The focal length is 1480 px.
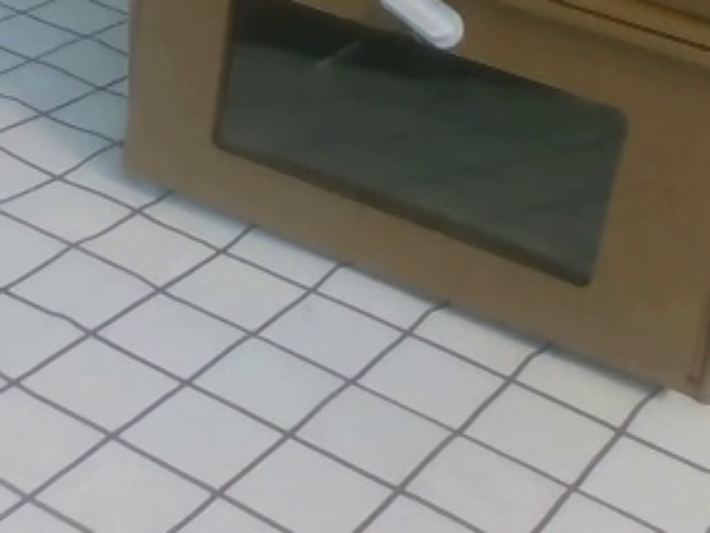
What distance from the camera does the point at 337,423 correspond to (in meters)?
0.53

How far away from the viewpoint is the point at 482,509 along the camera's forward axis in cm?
49.7

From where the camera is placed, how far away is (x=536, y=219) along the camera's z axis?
1.814 ft

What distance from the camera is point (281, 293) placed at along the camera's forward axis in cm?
59.3

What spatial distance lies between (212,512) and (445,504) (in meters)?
0.08

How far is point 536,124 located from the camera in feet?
1.76

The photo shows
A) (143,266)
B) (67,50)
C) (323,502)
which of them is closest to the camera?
(323,502)

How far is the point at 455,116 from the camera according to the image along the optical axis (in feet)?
1.82

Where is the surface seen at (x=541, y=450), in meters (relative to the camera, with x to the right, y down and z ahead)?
(0.066, 0.065, 0.524)

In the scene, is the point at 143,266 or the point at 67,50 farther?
the point at 67,50

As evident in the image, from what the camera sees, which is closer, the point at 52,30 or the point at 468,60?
the point at 468,60

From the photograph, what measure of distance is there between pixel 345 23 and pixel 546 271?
0.12 metres

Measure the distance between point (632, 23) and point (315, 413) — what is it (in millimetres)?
177

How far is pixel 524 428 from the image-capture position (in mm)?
534

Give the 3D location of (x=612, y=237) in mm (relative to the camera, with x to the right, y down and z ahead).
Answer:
(94, -11, 536)

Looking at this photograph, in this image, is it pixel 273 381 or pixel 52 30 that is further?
pixel 52 30

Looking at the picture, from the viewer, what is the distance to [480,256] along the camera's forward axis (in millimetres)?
573

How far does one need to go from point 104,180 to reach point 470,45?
7.82 inches

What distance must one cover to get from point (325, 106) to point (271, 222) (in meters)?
0.06

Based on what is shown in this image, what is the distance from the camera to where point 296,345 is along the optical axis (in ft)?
1.86

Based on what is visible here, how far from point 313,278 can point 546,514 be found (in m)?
0.15

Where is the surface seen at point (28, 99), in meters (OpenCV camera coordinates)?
(-0.156, -0.080, 0.714)

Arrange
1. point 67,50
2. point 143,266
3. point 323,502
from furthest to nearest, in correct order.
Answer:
point 67,50 > point 143,266 > point 323,502
